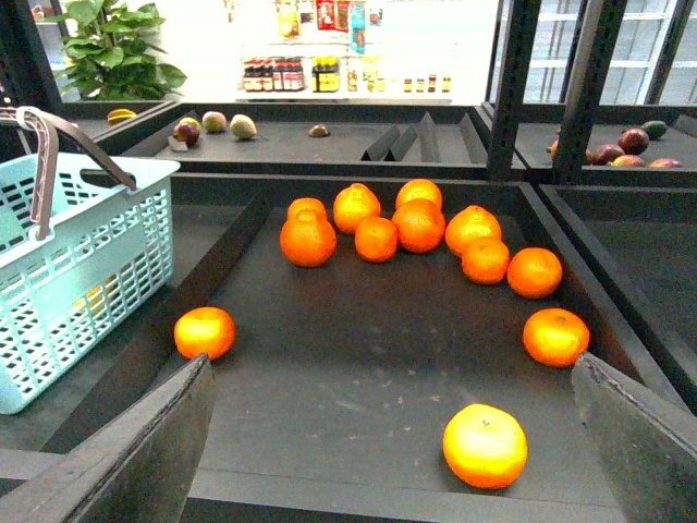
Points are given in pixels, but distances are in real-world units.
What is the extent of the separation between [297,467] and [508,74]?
2.532ft

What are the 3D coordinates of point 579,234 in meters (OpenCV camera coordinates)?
(0.392, -0.054, 0.732)

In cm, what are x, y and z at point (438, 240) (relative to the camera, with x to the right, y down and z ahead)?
(16.6, -4.9, 81.0)

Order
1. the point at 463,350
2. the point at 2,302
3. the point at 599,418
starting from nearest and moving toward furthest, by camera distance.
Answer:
the point at 599,418 → the point at 2,302 → the point at 463,350

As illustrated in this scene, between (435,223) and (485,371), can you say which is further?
(435,223)

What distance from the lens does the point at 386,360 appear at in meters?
0.59

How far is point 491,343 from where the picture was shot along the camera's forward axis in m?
0.61

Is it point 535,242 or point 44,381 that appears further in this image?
point 535,242

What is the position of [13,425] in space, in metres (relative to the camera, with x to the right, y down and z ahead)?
(-0.357, 0.169, 0.458)

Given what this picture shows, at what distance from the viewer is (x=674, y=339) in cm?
49.9

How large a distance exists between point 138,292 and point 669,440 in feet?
2.20

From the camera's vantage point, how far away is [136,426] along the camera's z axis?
74 mm

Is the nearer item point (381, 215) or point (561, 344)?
point (561, 344)

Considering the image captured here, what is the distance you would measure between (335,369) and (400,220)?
348 millimetres

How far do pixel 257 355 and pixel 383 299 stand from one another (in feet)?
0.74

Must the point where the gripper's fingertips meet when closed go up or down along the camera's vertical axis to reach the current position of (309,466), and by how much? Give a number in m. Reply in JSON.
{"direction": "down", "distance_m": 0.185}

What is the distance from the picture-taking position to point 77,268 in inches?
20.45

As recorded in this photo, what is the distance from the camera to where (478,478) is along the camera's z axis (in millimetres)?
392

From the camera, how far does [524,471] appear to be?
16.65 inches

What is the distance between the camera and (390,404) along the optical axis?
51.8 cm

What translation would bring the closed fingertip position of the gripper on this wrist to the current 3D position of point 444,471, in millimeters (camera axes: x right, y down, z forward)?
(88, 182, 331)

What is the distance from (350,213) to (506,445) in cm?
55.0

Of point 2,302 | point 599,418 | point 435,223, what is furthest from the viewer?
point 435,223

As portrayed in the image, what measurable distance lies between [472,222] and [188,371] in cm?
74.4

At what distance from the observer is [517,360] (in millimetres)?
576

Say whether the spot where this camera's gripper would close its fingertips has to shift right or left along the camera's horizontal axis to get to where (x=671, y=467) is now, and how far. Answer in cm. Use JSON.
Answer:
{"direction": "right", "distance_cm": 4.7}

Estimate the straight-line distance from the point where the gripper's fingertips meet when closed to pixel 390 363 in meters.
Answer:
0.50
